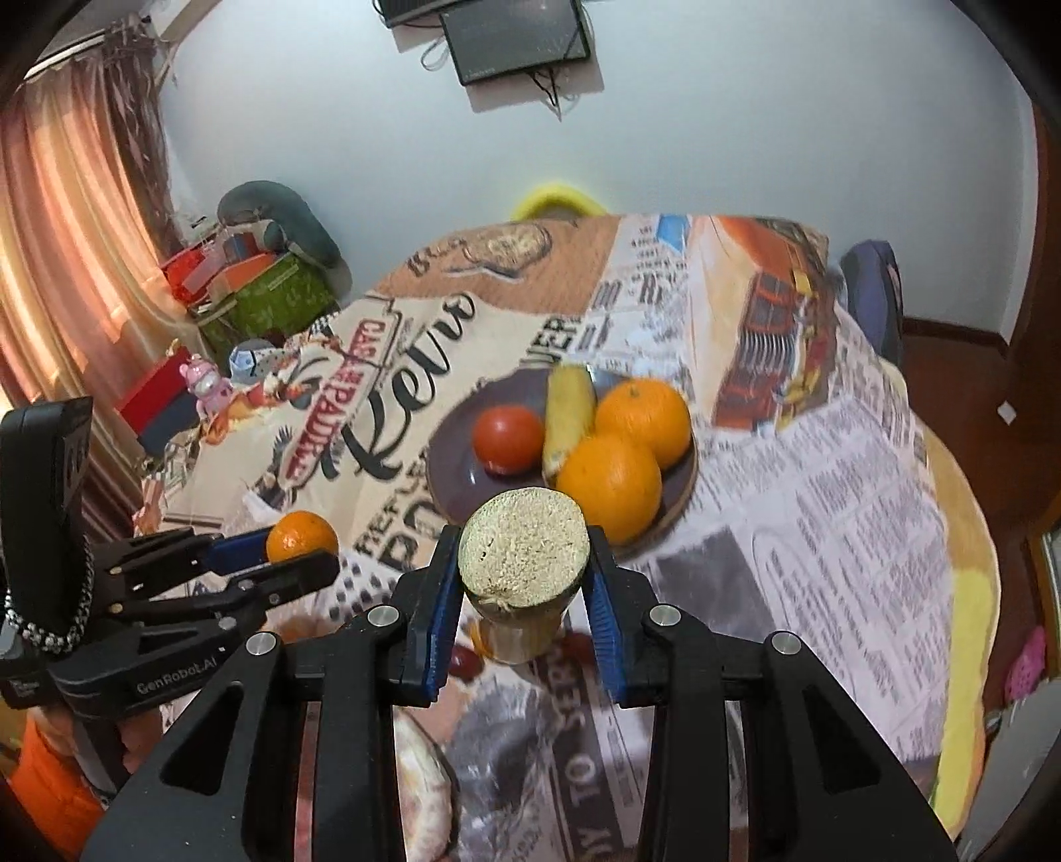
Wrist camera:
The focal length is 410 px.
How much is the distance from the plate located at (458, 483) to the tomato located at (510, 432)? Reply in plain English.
~5.4 cm
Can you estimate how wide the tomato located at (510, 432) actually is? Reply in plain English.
Maybe 4.8 cm.
